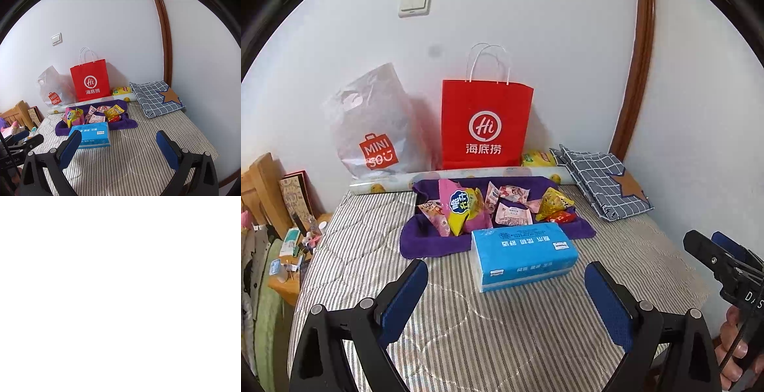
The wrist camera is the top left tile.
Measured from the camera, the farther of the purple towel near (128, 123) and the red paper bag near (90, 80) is the red paper bag.
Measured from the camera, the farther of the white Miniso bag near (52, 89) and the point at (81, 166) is the white Miniso bag near (52, 89).
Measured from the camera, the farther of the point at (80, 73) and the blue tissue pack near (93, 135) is the point at (80, 73).
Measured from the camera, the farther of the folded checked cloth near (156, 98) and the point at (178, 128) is the folded checked cloth near (156, 98).
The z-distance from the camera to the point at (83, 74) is 51.4cm.
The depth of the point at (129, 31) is 48.6cm.
